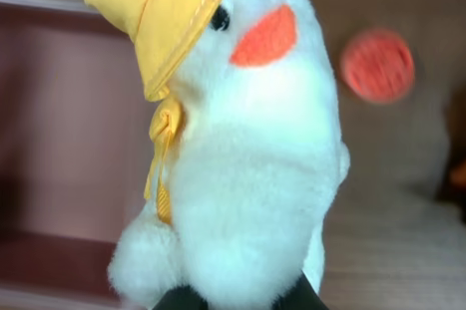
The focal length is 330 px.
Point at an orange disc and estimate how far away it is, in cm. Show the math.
Pixel: (376, 62)
Endpoints: (341, 70), (413, 63)
Apparent span = √((413 - 341)² + (70 - 63)²) = 72 px
Physical span ≈ 5.3 cm
Depth = focal length × physical span / apparent span = 330 × 5.3 / 72 = 24.3 cm
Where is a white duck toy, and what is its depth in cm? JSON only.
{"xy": [236, 122], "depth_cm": 7.3}
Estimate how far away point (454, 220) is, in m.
0.272
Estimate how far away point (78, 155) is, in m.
0.276
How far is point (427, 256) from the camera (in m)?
0.277
